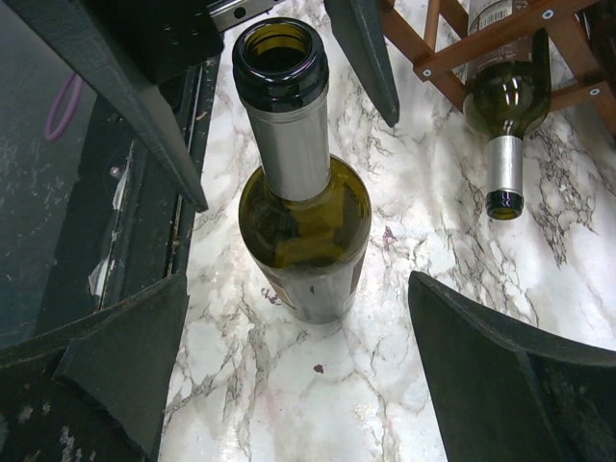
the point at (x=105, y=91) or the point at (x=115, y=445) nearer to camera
point at (x=115, y=445)
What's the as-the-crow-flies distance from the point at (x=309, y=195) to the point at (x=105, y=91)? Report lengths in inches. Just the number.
3.3
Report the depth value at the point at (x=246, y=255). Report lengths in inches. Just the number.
15.5
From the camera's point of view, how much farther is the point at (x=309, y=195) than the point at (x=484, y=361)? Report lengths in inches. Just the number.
3.1
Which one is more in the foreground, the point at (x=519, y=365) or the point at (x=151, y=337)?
point at (x=519, y=365)
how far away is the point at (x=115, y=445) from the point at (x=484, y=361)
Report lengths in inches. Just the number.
3.6
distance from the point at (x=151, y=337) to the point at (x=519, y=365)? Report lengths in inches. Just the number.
4.0
